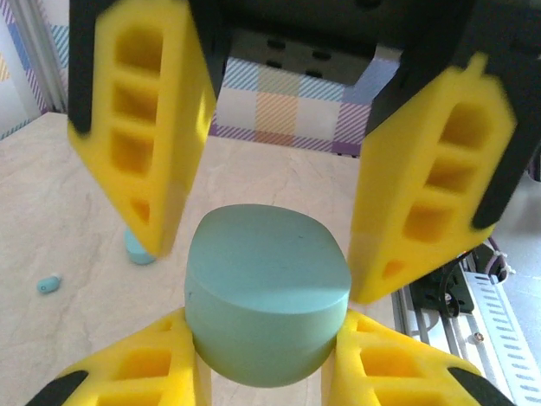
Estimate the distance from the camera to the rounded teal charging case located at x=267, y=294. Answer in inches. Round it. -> 3 inches.
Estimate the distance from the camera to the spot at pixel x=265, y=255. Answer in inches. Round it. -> 3 inches.
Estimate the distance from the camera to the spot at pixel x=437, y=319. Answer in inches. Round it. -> 16 inches.
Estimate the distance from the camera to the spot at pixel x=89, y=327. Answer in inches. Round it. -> 14 inches.
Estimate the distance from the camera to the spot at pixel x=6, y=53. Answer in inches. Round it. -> 25 inches.
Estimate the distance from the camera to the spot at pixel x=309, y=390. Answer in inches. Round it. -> 13 inches.
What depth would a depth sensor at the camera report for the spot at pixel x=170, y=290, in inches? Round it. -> 16 inches.
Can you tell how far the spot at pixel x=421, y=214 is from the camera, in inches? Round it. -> 4 inches.
